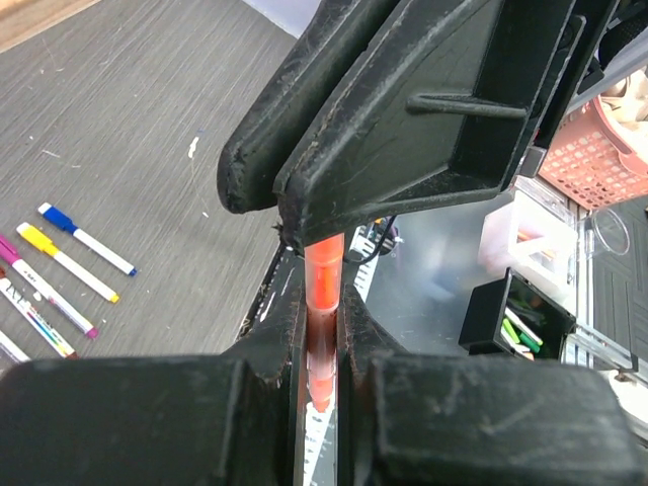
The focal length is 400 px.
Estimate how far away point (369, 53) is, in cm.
7.0
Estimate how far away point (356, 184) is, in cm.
7.2
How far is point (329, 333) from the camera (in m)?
0.122
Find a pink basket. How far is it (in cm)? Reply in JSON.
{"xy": [590, 164], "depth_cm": 72.6}
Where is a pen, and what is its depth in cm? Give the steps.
Location: (25, 230)
Opposite edges: (21, 225), (115, 301)
Apparent span = √((115 - 21)² + (301 - 225)²) = 121 px
Real span ≈ 11.3 cm
Depth = focal length × real span / apparent span = 400 × 11.3 / 121 = 37.4 cm
